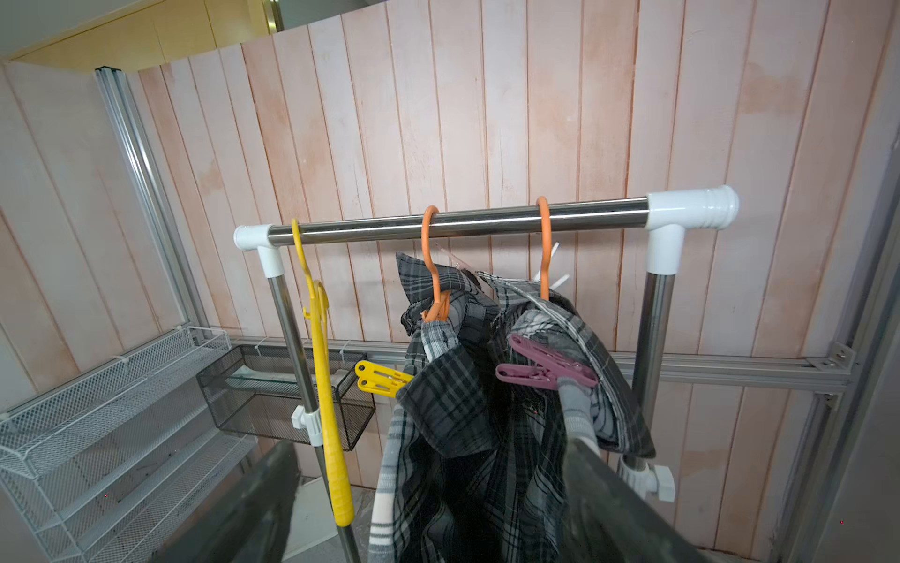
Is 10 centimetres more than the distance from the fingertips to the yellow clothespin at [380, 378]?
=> No
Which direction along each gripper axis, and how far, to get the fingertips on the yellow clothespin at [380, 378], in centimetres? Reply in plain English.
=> Shift 4.2 centimetres left, 8.9 centimetres down and 12.6 centimetres forward.
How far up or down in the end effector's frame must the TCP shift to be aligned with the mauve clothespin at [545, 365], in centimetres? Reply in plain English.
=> In the gripper's frame, the vertical correction needed to align with the mauve clothespin at [545, 365] is 4.6 centimetres down.
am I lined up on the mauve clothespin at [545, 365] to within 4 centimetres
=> No
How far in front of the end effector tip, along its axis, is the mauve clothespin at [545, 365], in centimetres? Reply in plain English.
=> Close to 9.1 centimetres.
